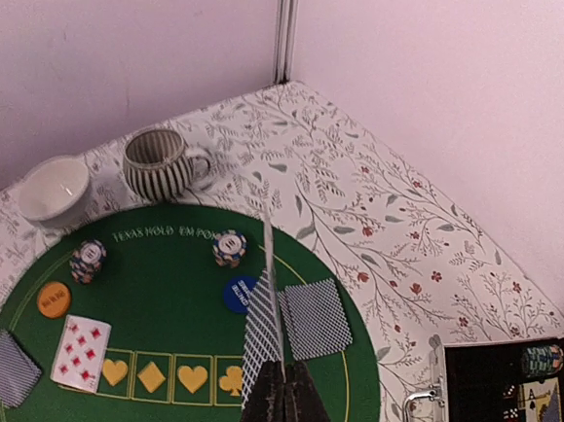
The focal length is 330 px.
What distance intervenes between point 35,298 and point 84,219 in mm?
138

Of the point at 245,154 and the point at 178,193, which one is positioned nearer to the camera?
the point at 178,193

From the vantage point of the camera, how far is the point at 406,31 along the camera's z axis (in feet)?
1.430

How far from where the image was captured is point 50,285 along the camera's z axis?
351 millimetres

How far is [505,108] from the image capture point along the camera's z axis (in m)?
0.361

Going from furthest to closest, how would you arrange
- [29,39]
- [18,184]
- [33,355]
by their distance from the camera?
[18,184], [29,39], [33,355]

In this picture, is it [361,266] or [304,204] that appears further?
[304,204]

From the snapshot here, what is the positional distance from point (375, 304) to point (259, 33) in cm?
57.6

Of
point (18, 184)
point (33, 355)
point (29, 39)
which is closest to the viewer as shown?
point (33, 355)

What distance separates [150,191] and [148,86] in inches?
10.84

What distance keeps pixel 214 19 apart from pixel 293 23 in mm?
174

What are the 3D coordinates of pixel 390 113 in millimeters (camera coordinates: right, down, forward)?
(190, -171, 546)

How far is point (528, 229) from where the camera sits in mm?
399

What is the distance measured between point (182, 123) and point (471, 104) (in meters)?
0.491

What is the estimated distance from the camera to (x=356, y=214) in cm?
47.4

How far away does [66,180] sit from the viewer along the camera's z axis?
0.421m

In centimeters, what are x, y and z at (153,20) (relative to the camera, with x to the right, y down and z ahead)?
(-22.7, -33.5, 48.9)

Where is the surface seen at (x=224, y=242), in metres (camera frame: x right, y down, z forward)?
(-0.069, 0.038, 0.396)

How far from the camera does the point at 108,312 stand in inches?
13.64

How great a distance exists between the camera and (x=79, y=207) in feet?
1.252

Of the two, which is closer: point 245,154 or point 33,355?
point 33,355

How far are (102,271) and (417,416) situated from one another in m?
0.413

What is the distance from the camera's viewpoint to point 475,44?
0.354 metres
